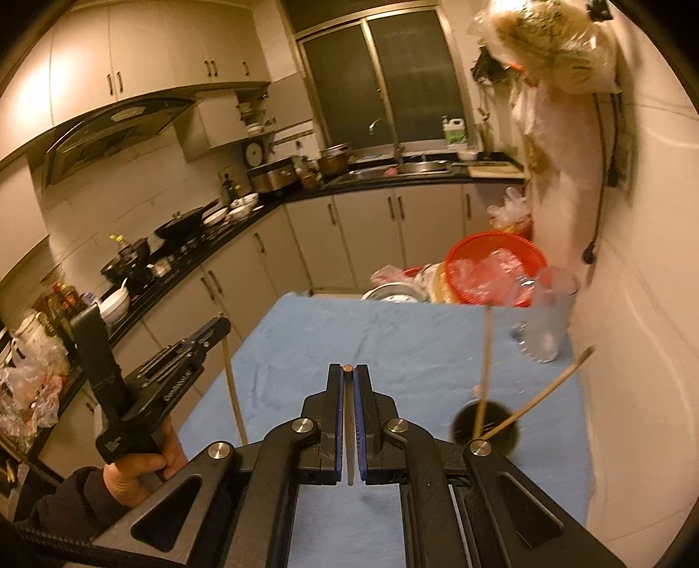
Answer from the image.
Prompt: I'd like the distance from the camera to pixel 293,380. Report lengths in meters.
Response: 0.48

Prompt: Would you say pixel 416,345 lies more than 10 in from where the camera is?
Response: Yes.

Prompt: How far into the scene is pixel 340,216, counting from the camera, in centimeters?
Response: 155

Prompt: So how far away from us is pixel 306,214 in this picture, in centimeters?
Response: 162

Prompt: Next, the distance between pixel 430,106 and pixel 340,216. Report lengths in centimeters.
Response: 105

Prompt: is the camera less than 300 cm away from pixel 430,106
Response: Yes.

